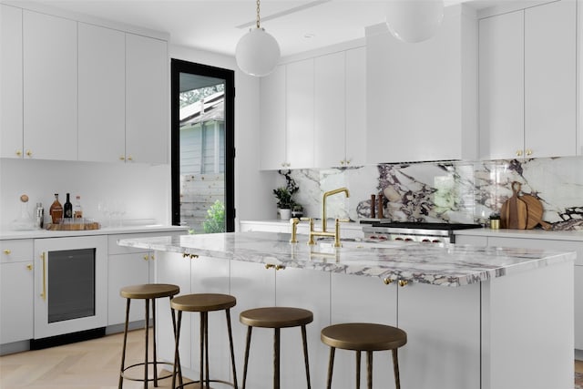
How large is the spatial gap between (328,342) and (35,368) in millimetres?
2622

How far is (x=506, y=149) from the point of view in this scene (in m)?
4.68

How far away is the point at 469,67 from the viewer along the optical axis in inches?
189

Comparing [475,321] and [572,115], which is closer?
[475,321]

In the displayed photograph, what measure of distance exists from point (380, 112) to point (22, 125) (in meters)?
3.05

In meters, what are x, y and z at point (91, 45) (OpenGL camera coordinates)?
(-1.71, 1.28, -4.92)

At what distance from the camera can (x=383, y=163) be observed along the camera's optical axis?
5.35 m

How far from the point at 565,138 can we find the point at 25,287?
4209 millimetres

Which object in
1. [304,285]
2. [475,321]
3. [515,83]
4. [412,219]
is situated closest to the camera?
[475,321]

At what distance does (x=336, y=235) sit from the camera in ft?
9.98

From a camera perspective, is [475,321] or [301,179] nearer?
[475,321]

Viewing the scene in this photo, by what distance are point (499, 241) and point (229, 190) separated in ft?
9.92

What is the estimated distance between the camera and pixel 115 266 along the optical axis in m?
4.84

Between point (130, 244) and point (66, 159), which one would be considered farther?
point (66, 159)

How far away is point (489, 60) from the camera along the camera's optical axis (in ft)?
15.7

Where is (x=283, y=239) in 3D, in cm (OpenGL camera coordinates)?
(-5, -27, -353)

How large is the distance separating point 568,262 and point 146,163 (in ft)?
12.6

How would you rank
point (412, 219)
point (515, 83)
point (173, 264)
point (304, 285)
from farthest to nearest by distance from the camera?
point (412, 219), point (515, 83), point (173, 264), point (304, 285)

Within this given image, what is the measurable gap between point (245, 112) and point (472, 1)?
2.79 metres

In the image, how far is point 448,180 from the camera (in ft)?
17.5

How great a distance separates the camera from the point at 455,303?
7.80 feet

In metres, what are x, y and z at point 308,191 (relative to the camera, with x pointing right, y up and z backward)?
(0.19, 0.03, -6.55)

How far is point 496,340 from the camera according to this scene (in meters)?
2.31
